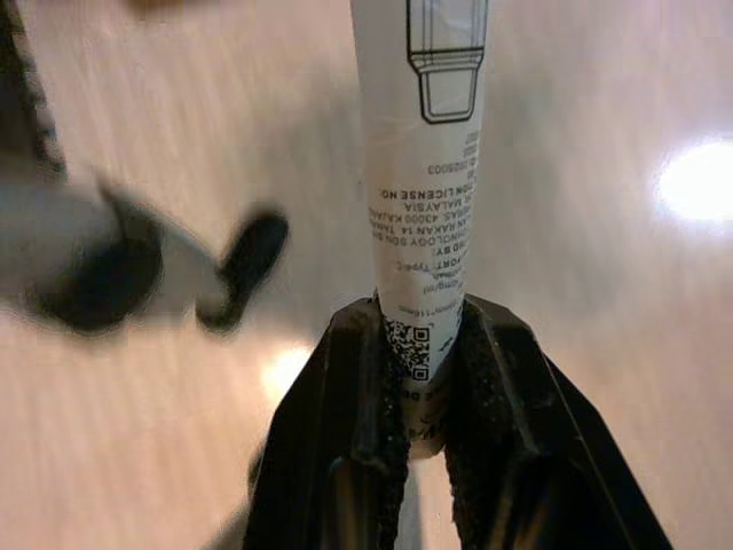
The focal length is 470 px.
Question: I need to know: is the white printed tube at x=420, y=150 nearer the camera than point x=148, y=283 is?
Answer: yes

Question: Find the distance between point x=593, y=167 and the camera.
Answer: Depth: 23.9 inches.

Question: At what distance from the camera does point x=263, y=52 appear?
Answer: Looks like 25.4 inches.

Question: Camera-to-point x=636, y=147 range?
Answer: 23.7 inches.

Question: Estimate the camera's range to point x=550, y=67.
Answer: It's roughly 23.7 inches from the lens.

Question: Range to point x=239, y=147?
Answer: 24.9 inches.

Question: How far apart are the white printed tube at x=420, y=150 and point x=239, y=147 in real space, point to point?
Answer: I'd say 24.3 inches.

